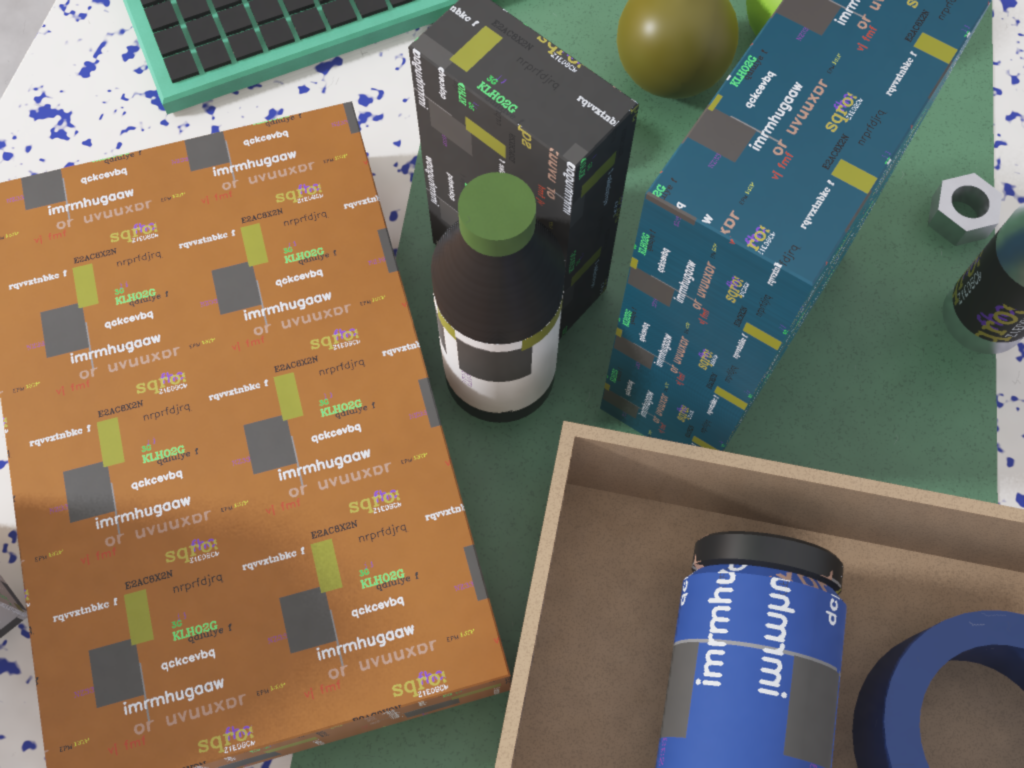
The z-distance from the camera to the box at [524, 132] is 450 mm.
In camera coordinates, the nut at [968, 195] has a depth of 622 mm.
Point [715, 510] and the bottle at [498, 300] differ in depth, and the closer of them is the bottle at [498, 300].
The scene depth at point [843, 534] is 552 mm.
Point [959, 649] appears at a camera distance of 489 mm.
